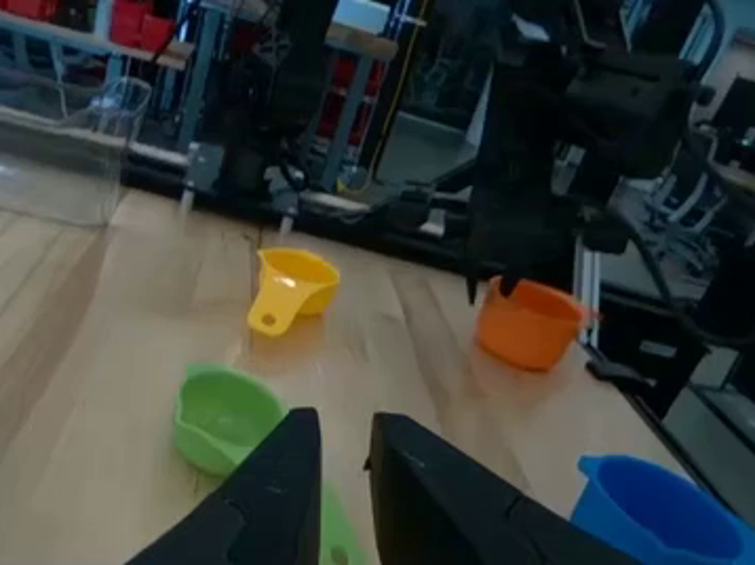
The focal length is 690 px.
Of the yellow cup near (300, 279) and the blue cup near (694, 521), how many sit further left in the photo than the blue cup near (694, 521): none or one?
[A] none
[B] one
B
If someone looked at this image through the back of the sheet, on which side of the blue cup near (694, 521) would they see the yellow cup near (300, 279), left or right?
[A] right
[B] left
A
